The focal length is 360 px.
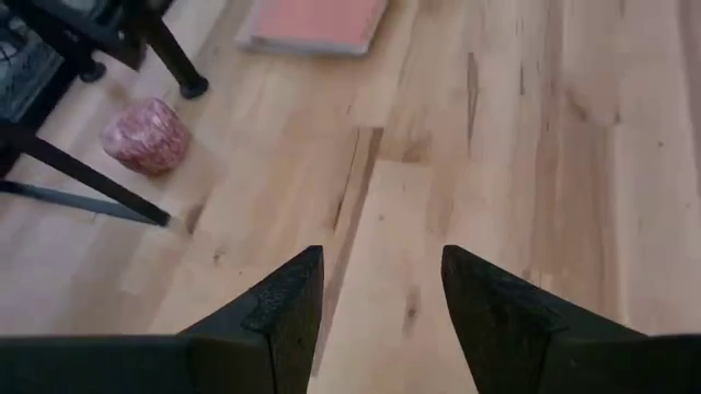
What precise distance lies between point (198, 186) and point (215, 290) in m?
0.09

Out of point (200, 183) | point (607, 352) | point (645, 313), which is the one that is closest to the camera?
point (607, 352)

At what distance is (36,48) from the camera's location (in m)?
0.38

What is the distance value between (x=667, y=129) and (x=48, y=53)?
0.59 metres

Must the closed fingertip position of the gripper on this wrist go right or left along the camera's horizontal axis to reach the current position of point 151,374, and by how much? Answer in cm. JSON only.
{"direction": "left", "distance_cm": 3.0}

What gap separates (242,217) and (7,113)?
28.6 cm

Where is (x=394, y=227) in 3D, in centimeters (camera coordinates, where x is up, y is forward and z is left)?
(-1.9, 26.0, -3.0)

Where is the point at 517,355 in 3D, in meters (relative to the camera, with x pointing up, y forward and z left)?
(-0.029, 0.067, -0.031)

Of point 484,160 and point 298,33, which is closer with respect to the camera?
point 484,160

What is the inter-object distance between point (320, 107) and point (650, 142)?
0.26 m

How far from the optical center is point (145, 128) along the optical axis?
286mm

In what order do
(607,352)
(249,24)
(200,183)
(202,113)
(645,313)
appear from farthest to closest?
(249,24) > (202,113) > (200,183) > (645,313) > (607,352)

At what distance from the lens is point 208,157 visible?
31.6cm

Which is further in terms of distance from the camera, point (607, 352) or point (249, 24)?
point (249, 24)

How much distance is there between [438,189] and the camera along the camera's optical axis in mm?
267

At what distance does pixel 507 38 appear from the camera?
1.044 feet

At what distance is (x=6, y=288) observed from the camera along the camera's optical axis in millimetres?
292

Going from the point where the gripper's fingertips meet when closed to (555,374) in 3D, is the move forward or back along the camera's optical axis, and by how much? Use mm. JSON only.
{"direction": "back", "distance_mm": 53}

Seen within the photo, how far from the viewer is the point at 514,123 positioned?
11.05 inches

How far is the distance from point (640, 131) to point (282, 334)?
1.013 ft

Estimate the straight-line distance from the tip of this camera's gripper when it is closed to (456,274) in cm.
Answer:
2.3

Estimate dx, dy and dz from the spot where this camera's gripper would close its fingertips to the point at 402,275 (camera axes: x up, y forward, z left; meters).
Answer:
(-0.032, 0.135, -0.024)

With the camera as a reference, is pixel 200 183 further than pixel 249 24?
No

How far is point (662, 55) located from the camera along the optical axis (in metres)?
0.28

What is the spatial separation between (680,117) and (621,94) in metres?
0.04

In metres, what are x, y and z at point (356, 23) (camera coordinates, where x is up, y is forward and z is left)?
(0.180, 0.358, -0.003)

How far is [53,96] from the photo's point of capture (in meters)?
0.38
